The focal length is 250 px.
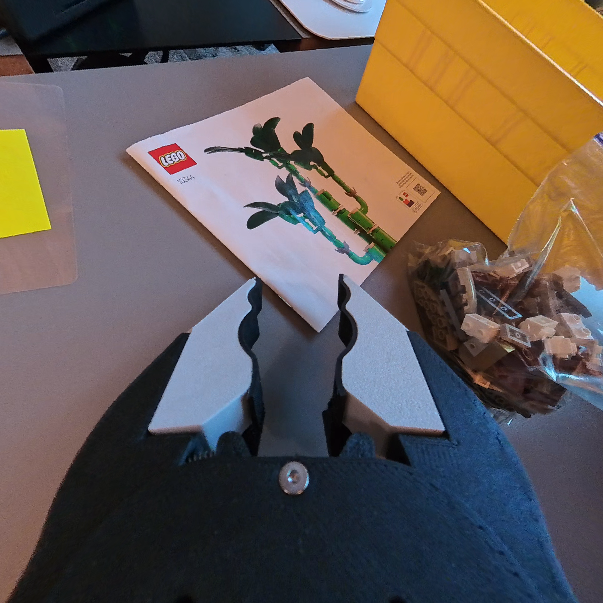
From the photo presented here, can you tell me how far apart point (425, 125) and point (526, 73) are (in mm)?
73

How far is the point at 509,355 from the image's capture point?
13.0 centimetres

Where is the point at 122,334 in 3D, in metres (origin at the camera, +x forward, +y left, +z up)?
(0.133, 0.094, -0.017)

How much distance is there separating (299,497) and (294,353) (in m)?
0.106

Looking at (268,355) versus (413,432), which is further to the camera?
(268,355)

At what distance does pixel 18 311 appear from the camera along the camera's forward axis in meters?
0.124

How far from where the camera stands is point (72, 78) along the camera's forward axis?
0.182 m

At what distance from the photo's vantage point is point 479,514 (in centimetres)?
4.8

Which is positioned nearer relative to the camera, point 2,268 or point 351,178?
point 2,268

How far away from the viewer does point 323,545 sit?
4.2 cm

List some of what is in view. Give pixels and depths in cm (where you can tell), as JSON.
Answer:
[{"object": "grey tabletop", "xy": [137, 326], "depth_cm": 13.6}, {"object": "clear plastic bag", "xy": [509, 329]}, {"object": "clear plastic sleeve", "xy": [59, 214]}, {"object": "large yellow cardboard box", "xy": [463, 98], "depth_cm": 20.1}, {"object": "white instruction booklet", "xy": [280, 202], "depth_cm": 19.1}]

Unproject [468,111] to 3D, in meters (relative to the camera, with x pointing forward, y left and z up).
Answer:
(0.203, -0.134, 0.153)

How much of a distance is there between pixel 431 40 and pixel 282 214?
0.177 m

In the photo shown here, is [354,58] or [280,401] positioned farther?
[354,58]

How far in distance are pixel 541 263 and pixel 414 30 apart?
206 millimetres

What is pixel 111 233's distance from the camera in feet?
0.492

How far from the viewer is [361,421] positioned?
0.068 m

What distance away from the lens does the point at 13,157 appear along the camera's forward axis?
15.0cm
